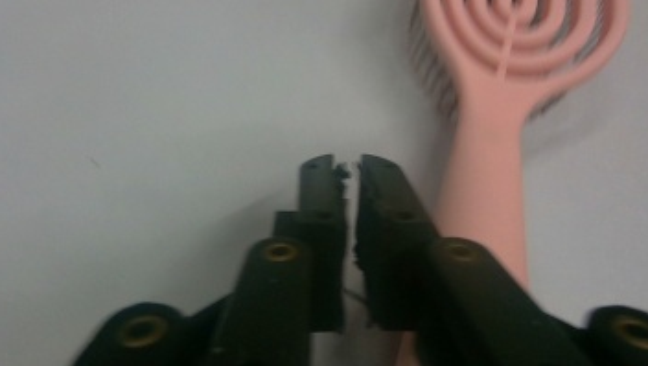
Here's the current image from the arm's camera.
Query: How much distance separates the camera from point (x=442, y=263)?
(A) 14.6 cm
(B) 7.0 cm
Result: (B)
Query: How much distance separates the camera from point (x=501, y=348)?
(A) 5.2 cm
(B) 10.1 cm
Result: (A)
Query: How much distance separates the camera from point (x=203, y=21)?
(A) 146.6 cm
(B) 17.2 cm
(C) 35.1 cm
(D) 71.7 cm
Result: (B)
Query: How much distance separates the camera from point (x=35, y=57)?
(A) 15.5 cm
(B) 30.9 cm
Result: (A)
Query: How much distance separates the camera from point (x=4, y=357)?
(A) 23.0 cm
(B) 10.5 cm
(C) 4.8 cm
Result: (B)
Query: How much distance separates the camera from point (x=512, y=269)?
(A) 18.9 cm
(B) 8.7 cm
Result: (B)
